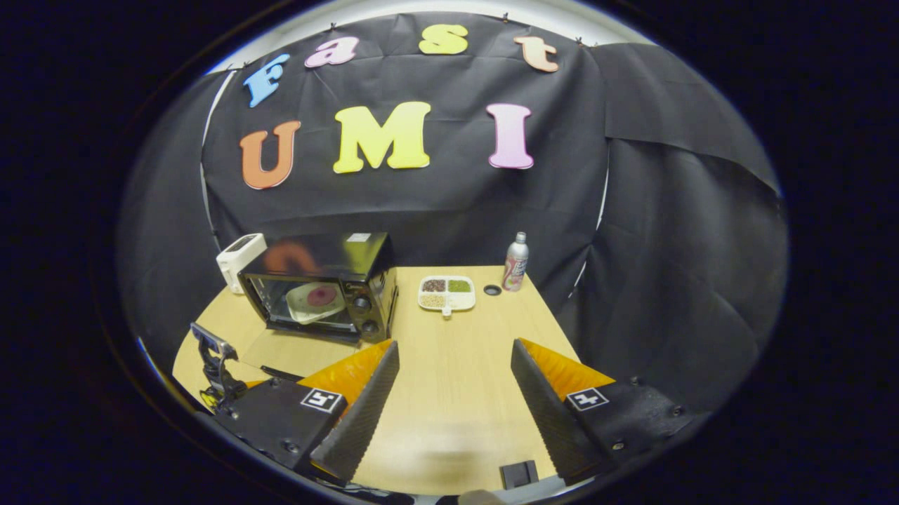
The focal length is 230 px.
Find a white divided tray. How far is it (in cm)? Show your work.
Position in the image: (444, 300)
Edges: (418, 296), (474, 296)
Size in the image = 474 - 418 = 56 px
Physical size ≈ 15.2 cm
Distance from the camera = focal length × physical size / size in the image = 230 × 15.2 / 56 = 62.4 cm
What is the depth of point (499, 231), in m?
0.805
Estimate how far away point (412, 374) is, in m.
0.374
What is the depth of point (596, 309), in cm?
76.8
